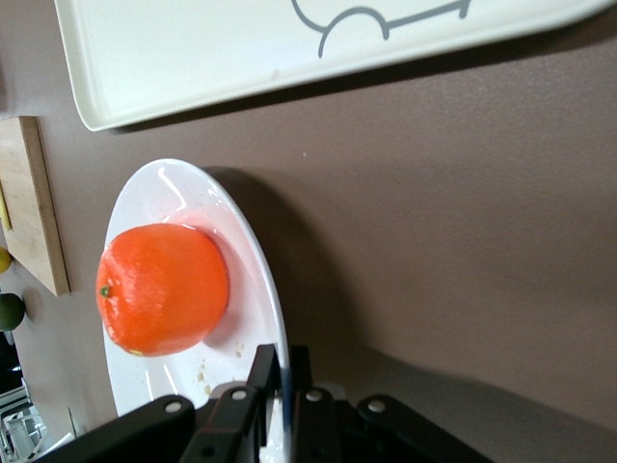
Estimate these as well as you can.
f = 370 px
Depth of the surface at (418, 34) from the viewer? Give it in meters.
Its depth is about 0.120 m.
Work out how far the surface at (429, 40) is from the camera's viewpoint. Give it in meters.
0.118 m.
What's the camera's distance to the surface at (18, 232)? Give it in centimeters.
Roughly 58.7 cm.
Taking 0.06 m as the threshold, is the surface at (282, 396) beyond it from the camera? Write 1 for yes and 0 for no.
1
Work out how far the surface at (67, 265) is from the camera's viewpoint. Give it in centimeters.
48.7 cm, roughly.
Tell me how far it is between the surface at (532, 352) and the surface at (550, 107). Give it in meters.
Somewhere around 0.075 m.
